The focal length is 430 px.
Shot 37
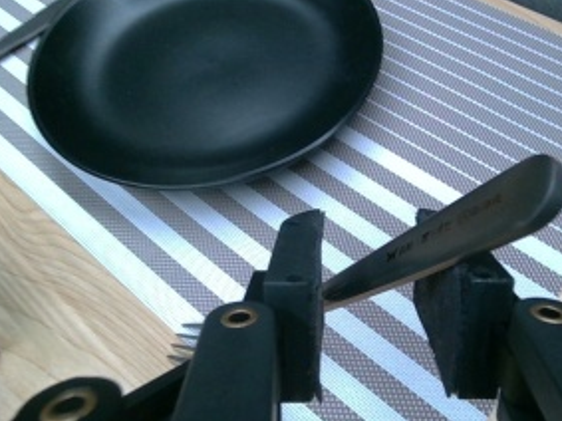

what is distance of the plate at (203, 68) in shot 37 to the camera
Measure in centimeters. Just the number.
28.7
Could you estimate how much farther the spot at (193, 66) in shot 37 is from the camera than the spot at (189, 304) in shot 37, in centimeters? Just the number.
6.9
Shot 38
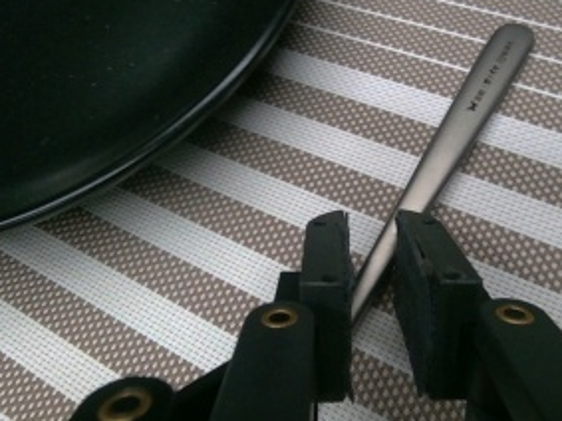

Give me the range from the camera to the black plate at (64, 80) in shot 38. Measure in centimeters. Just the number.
15.8
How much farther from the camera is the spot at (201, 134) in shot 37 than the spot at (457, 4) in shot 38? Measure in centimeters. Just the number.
12.0
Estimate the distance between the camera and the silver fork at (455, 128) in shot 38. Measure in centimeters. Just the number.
11.8
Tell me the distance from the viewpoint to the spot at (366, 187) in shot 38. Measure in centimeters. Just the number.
12.4
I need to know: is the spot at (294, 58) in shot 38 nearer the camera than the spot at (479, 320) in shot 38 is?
no
